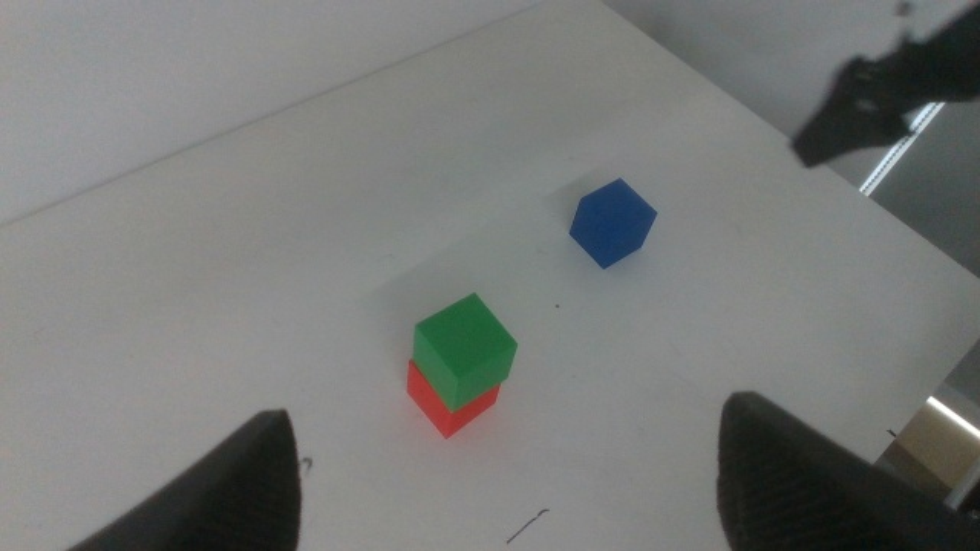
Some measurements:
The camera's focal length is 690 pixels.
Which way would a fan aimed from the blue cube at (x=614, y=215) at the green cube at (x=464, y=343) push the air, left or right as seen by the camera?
left
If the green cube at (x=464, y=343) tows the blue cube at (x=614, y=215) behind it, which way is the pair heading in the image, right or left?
left
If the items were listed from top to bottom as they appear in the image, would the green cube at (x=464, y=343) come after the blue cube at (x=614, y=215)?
yes
